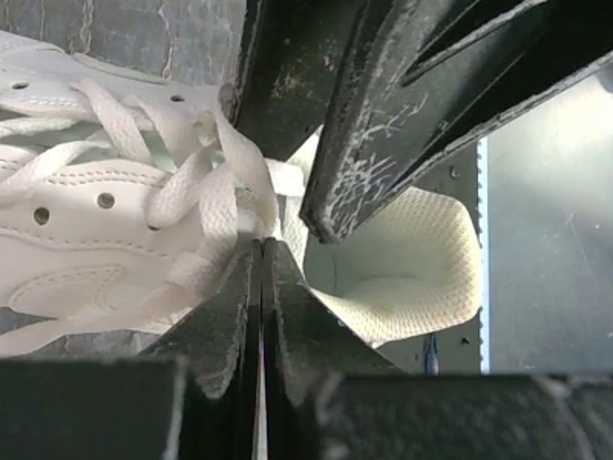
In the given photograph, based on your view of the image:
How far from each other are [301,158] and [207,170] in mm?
28

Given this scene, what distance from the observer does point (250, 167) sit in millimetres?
137

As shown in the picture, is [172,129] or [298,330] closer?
[298,330]

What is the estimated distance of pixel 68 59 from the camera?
16.9 cm

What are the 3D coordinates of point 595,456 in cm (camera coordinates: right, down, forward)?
(1.5, 1.2, 3.3)

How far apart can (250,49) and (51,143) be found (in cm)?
5.2

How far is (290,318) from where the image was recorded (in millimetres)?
99

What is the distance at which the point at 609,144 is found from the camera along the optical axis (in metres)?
0.626

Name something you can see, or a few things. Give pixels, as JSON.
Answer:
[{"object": "lace", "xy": [215, 193]}]

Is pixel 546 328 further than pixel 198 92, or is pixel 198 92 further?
pixel 546 328

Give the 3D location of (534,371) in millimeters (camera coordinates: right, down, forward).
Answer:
(166, 103, 461)

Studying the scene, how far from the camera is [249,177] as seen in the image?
137mm

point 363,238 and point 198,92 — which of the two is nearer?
point 198,92

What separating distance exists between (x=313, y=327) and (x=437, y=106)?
2.24 inches

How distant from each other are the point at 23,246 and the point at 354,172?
8.0 cm

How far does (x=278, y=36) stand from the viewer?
0.437 feet

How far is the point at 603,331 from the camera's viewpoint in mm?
557

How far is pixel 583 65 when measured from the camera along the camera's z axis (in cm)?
12.8
